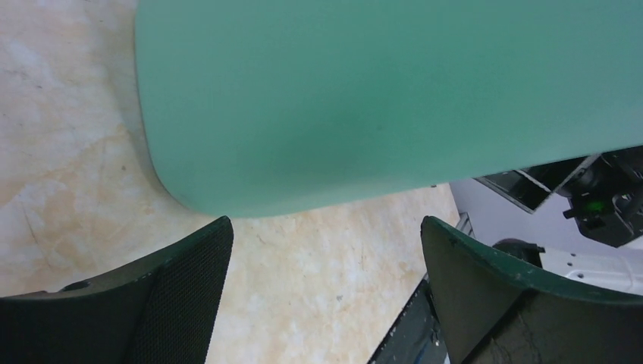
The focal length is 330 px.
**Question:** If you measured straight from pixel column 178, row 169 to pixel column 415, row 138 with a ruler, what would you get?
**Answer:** Just about 5.6 in.

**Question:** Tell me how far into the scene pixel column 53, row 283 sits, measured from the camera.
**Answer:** It's 6.2 in away.

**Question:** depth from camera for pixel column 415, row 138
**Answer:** About 5.6 in from the camera.

